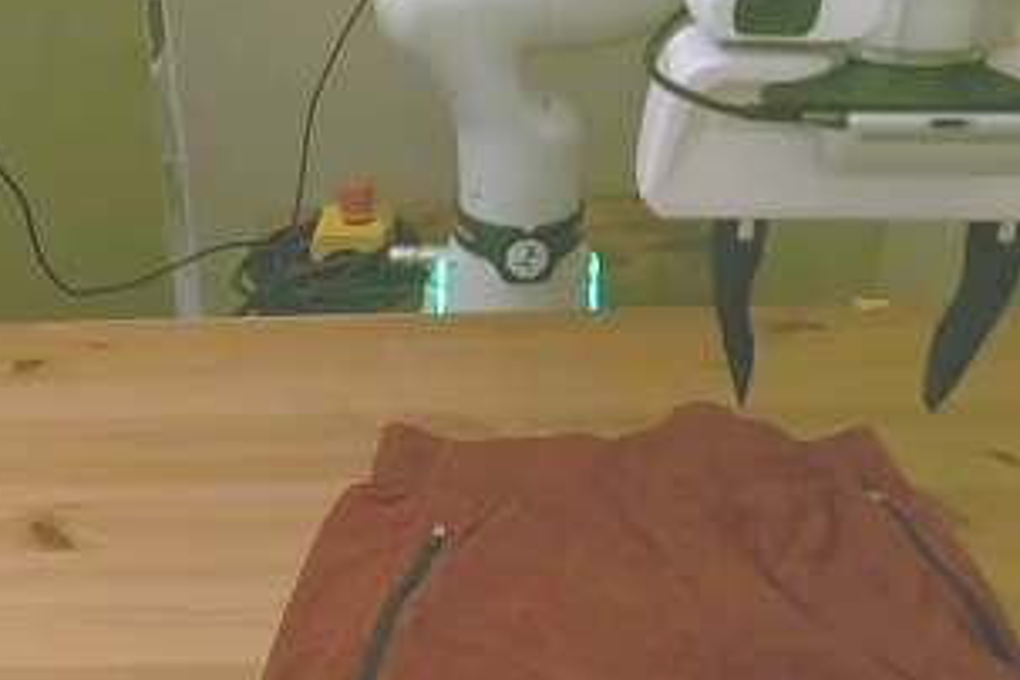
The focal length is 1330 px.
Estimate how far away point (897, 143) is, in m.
0.538
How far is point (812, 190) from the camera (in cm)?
55.2
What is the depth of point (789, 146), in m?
0.544
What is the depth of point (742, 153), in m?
0.548
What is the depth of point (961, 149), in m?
0.537
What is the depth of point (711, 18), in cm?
50.8
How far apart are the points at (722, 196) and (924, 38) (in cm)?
9.8
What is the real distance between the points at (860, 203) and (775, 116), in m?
0.053
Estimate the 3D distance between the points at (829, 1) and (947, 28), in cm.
4.3
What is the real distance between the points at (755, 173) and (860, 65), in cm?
5.7
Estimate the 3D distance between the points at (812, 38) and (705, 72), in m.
0.041
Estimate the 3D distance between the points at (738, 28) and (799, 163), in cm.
6.9
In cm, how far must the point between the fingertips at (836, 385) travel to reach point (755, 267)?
8.0
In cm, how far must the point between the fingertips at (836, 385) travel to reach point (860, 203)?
9.9
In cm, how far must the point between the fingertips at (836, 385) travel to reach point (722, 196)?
12.1
